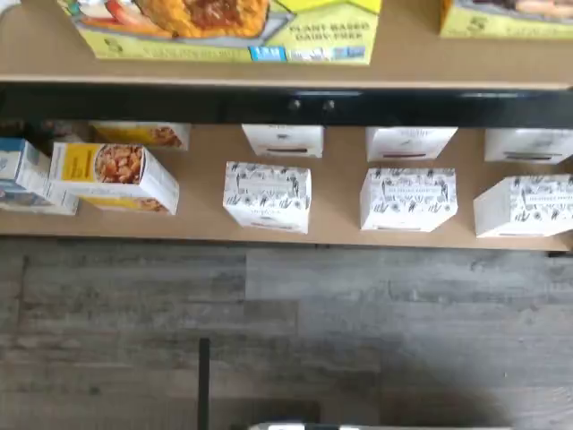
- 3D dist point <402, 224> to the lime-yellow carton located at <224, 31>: 61.6cm.
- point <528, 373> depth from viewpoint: 94.8cm.
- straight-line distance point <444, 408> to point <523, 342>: 18.1cm.
